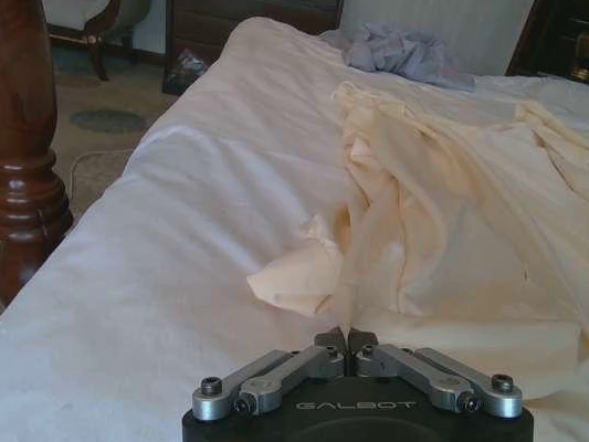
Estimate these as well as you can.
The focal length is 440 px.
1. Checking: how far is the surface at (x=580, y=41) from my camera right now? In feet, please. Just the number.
7.8
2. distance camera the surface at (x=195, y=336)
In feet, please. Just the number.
0.8
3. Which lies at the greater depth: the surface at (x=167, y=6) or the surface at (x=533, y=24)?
surface at (x=533, y=24)
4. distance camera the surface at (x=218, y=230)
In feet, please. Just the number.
1.1
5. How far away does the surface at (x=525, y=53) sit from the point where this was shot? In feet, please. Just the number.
11.5
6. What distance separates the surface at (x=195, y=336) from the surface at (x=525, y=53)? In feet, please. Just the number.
13.3
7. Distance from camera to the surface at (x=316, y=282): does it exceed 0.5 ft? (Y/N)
Y
